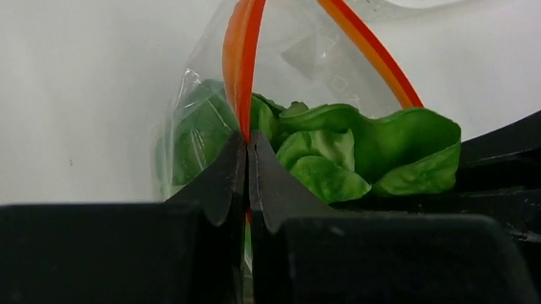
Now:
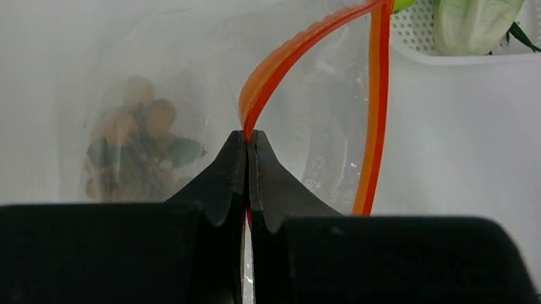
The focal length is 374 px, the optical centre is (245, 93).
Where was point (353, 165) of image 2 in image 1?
hidden
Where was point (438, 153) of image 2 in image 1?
[458, 105]
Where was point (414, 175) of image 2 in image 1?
hidden
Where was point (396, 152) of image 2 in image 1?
hidden
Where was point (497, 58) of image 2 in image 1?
out of view
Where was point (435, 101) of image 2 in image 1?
[441, 51]
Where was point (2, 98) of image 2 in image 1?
out of view
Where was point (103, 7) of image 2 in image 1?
[66, 30]
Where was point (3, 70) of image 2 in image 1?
out of view
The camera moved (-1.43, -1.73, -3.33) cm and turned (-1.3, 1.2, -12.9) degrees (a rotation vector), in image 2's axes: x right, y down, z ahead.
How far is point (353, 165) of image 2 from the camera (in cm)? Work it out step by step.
In image 1: hidden, so can't triangulate
Depth ≈ 42.6 cm
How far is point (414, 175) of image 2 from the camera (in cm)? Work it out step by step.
In image 1: hidden, so can't triangulate
Depth ≈ 44.9 cm
